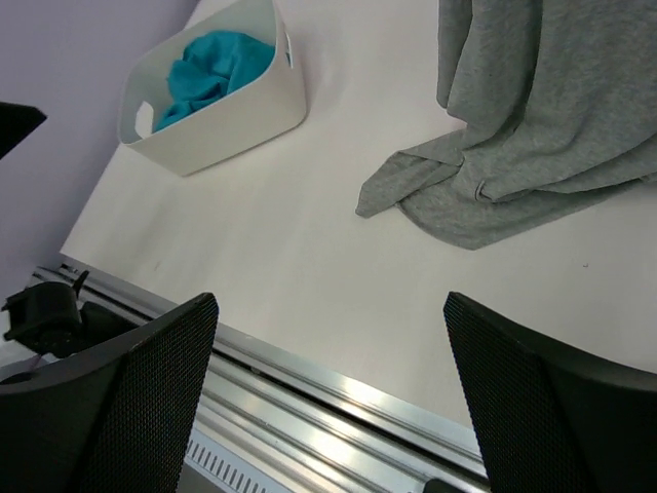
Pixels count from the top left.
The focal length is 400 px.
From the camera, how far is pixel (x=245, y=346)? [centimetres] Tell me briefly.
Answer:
I'd estimate 52.5 centimeters.
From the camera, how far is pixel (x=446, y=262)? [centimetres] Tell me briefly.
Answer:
I'd estimate 45.5 centimeters.
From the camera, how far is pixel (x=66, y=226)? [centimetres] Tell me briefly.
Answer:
I'd estimate 82.0 centimeters.
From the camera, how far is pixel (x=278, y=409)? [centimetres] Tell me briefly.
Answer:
I'd estimate 47.3 centimeters.
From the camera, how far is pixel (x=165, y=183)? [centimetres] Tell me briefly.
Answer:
I'd estimate 72.3 centimeters.
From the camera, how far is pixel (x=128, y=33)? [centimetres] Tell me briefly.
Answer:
I'd estimate 84.3 centimeters.
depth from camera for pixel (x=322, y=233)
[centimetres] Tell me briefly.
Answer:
It's roughly 54.0 centimeters from the lens.
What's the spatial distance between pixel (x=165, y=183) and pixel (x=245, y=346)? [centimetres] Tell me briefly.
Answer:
They're about 36.8 centimeters apart.
